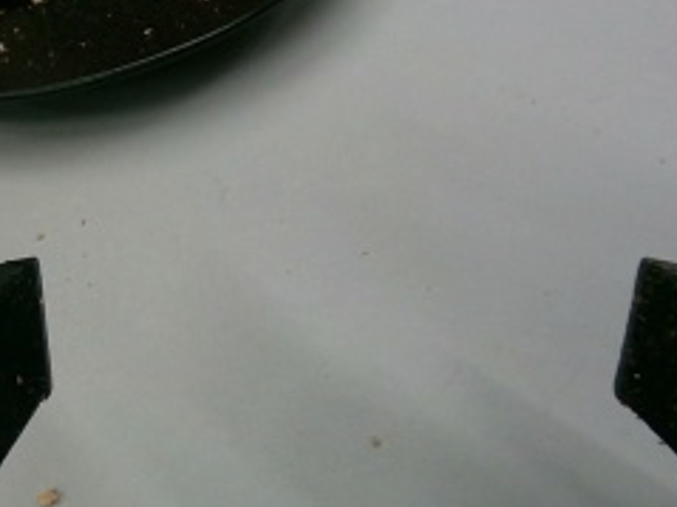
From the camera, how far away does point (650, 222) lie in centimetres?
15.3

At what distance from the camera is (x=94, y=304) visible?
150 mm

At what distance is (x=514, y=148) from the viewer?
170mm

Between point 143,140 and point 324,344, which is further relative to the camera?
point 143,140

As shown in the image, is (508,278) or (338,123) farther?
(338,123)

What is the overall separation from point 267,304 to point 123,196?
5.8 centimetres

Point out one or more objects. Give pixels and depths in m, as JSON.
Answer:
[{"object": "plate", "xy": [100, 38], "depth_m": 0.194}]

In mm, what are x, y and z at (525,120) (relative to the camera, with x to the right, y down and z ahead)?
(51, -37, 176)

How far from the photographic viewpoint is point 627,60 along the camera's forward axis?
0.186 metres

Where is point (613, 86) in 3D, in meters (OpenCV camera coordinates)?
(0.077, -0.047, 0.181)

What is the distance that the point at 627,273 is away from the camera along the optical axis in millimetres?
145

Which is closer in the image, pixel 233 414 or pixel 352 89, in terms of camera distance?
pixel 233 414

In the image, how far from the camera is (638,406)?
0.303 ft

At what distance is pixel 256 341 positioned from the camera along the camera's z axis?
0.141 m

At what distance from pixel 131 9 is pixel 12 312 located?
6.53 inches

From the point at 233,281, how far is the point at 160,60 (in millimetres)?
69

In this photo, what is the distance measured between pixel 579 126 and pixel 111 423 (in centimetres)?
14.1

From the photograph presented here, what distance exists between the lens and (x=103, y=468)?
0.413 ft
